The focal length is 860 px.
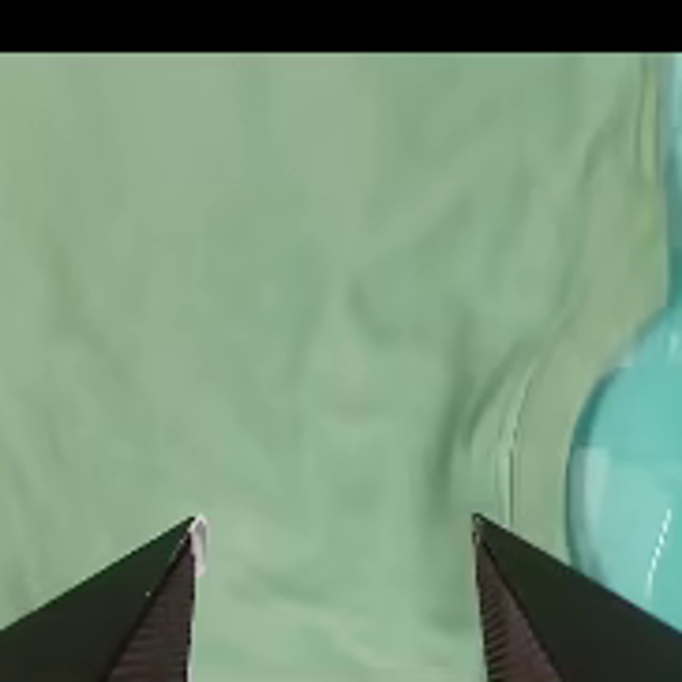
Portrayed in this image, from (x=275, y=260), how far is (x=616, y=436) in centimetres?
13.9

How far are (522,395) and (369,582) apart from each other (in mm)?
94

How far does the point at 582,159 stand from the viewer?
0.292 m

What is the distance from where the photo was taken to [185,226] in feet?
1.124

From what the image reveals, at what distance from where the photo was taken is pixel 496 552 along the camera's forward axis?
0.145 meters

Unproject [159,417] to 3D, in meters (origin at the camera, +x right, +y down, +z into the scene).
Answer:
(-0.076, 0.032, 0.353)

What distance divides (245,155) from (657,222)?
0.487 feet

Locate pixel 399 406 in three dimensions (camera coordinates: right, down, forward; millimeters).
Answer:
(21, 24, 318)

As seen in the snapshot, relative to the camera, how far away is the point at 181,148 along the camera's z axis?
34.1 cm

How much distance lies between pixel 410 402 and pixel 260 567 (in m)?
0.094

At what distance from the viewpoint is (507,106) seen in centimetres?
29.9

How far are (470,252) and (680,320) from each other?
0.072 m

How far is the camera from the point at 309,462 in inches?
13.08

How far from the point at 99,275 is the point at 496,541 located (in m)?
0.252

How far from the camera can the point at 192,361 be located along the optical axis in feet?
1.135

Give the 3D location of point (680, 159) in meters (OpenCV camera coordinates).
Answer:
(0.106, -0.057, 0.283)

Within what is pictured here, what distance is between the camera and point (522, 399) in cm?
30.3

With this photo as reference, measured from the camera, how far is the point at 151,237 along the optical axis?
1.142 feet
